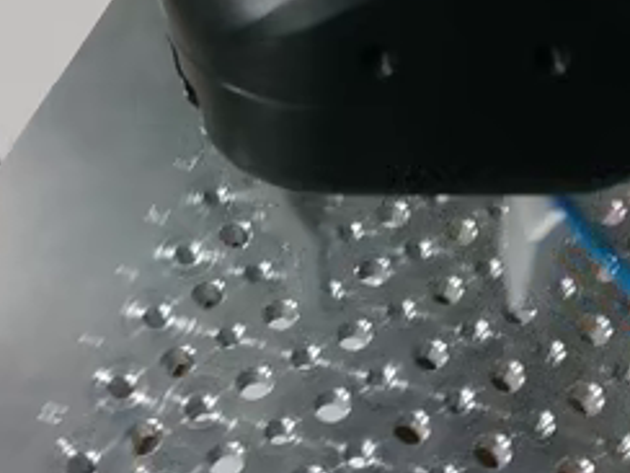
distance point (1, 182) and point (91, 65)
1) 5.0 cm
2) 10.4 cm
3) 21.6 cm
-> 1
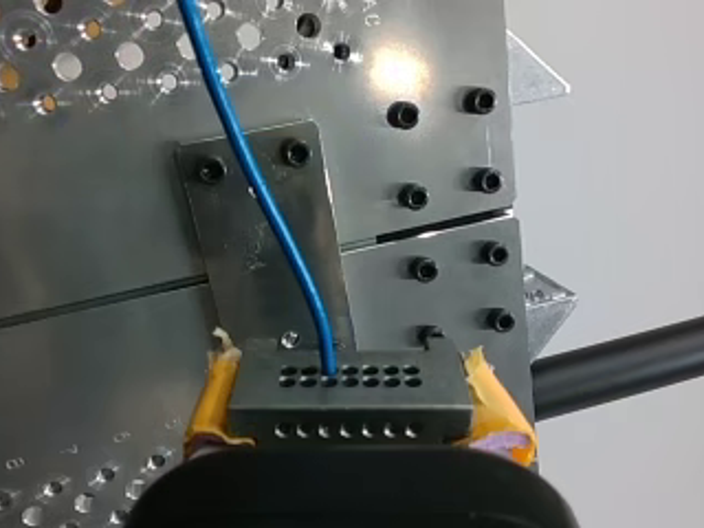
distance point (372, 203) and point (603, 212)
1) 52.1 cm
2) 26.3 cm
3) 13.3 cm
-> 3
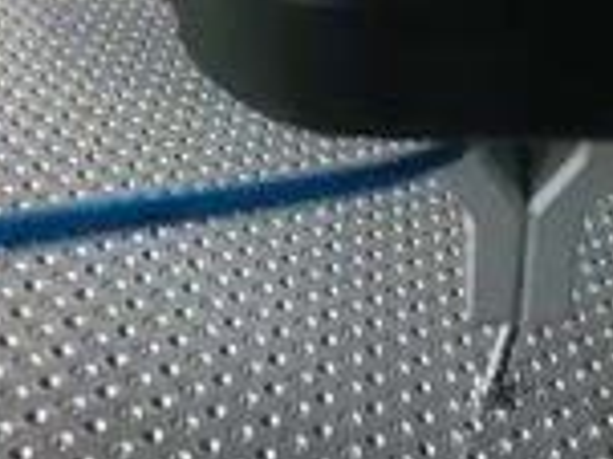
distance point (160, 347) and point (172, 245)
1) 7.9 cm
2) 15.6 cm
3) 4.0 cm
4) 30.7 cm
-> 1
